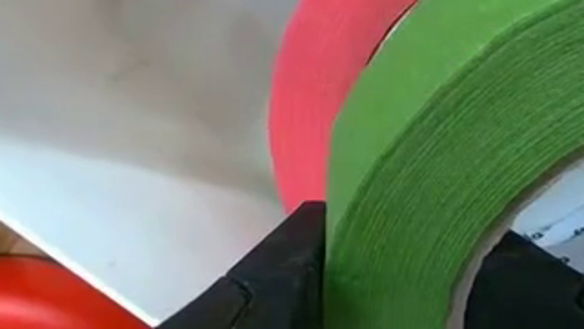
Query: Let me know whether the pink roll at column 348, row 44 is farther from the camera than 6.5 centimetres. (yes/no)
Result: Yes
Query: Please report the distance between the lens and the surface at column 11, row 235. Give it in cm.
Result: 21.1 centimetres
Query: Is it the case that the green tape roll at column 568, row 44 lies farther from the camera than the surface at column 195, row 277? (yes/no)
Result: No
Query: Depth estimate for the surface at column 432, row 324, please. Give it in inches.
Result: 3.3 inches
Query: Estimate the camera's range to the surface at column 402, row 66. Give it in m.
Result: 0.074 metres
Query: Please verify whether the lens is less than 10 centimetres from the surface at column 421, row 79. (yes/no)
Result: Yes
